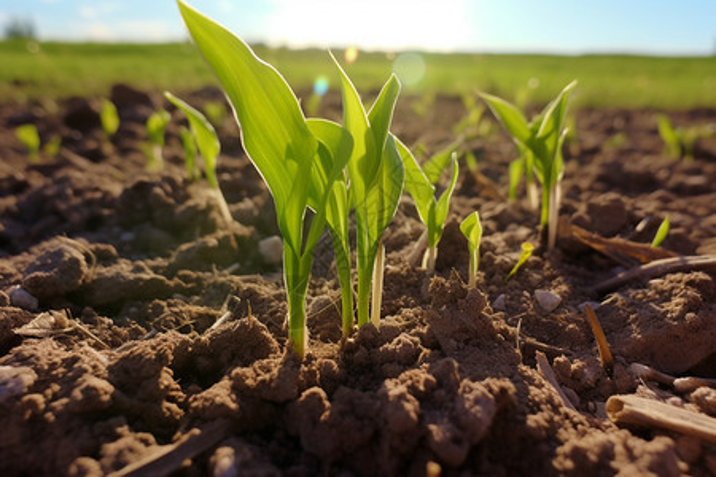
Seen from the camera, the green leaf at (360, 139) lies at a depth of 28.0cm.
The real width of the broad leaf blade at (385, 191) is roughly 1.2cm.
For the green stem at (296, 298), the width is 0.7cm.
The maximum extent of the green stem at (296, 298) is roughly 4.8cm.
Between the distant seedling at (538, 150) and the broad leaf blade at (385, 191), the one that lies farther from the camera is the distant seedling.
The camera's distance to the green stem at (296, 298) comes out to 28.6cm.
